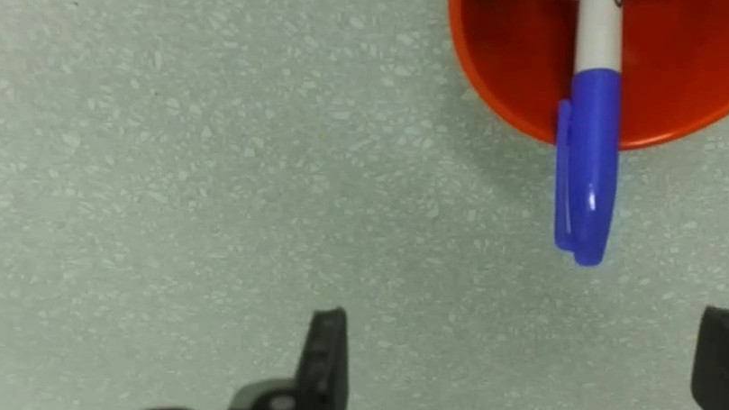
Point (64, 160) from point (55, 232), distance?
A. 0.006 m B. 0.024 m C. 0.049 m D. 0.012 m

C

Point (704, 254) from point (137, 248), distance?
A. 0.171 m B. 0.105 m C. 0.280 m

C

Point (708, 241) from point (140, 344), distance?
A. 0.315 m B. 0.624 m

A

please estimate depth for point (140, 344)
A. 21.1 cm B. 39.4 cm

B

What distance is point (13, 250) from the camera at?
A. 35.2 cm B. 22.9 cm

A

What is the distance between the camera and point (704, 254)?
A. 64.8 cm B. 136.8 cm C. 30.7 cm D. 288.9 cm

C

